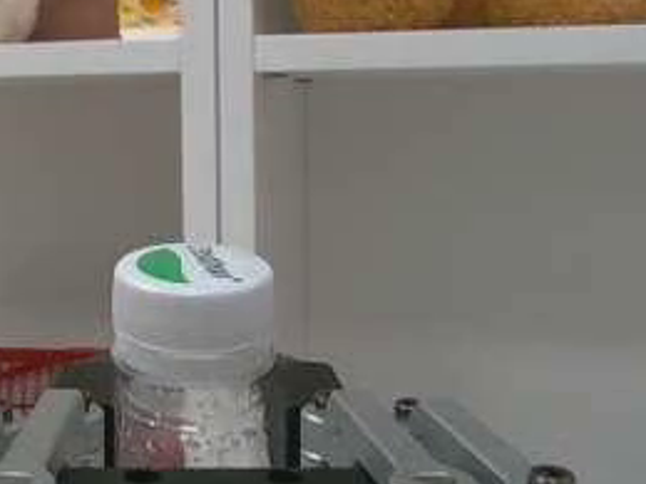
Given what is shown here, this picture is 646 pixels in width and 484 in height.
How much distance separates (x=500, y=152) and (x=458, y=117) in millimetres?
38

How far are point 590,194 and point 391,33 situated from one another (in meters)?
0.288

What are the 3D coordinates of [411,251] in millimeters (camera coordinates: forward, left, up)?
(743, -62, -6)

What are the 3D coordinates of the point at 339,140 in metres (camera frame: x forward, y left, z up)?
(0.736, -0.011, 0.076)

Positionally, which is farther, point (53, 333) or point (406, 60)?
point (53, 333)

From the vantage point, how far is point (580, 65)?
491 millimetres

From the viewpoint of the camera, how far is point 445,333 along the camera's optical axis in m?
0.749

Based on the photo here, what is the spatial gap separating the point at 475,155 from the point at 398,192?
0.060 metres

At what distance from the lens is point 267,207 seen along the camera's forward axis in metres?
0.547

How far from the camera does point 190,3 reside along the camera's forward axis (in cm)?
49.7

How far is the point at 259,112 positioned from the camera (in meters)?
0.524

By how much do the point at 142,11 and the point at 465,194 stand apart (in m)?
0.300

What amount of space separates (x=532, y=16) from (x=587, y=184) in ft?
0.683

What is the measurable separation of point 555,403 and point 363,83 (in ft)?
0.876

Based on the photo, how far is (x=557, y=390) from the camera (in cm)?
74.6

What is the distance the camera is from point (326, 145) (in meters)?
0.737

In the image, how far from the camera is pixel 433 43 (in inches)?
19.09

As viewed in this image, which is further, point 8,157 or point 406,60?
point 8,157

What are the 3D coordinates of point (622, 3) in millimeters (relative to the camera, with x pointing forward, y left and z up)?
(514, -148, 121)

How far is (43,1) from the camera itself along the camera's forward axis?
66.7 centimetres

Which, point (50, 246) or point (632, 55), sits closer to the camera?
point (632, 55)
